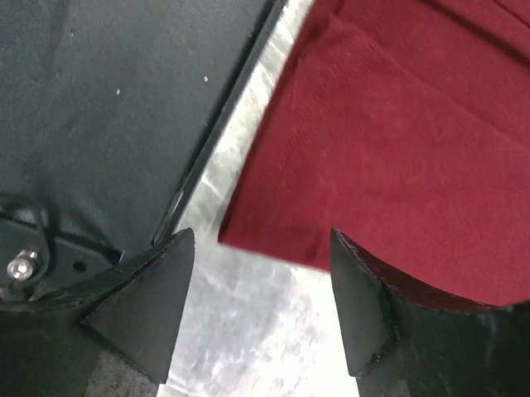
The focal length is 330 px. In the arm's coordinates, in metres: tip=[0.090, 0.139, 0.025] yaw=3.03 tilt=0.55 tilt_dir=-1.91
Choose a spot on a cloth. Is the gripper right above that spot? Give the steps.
Cloth: at (392, 141)
Spot straight below the gripper: (256, 222)
Gap right in the picture ≈ 0.066 m
Gap up in the picture ≈ 0.041 m
Picture right, in the arm's axes = (cos(yaw), sin(yaw)) = (cos(3.03), sin(3.03)) = (-0.994, 0.111)
Picture up, in the arm's axes = (-sin(yaw), cos(yaw)) = (-0.111, -0.994)
Move = gap right · picture right + gap up · picture up = 0.066 · (-0.994, 0.111) + 0.041 · (-0.111, -0.994) = (-0.070, -0.033) m
Target = tip + move = (0.090, 0.139) + (-0.070, -0.033) = (0.020, 0.106) m
Length of the move = √((-0.070)² + (-0.033)²) = 0.077 m
Lined up (within 0.02 m)? 0.077 ≥ 0.02, so no
